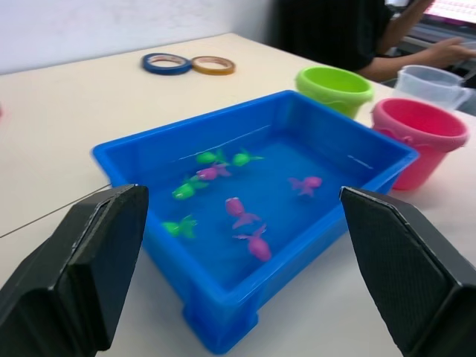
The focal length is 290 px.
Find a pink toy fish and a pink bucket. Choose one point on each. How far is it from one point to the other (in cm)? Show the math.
Pink toy fish: pixel (233, 206), depth ≈ 30.0 cm
Pink bucket: pixel (433, 140), depth ≈ 34.5 cm
Offset in the image plane ≈ 24.8 cm
Depth offset = 34.5 − 30.0 = 4.5 cm
Total distance = √(offset in the image plane² + depth offset²) = √(24.8² + 4.5²) = 25.2 cm
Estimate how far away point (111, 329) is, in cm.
6.7
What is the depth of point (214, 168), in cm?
35.1
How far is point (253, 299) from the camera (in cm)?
19.0
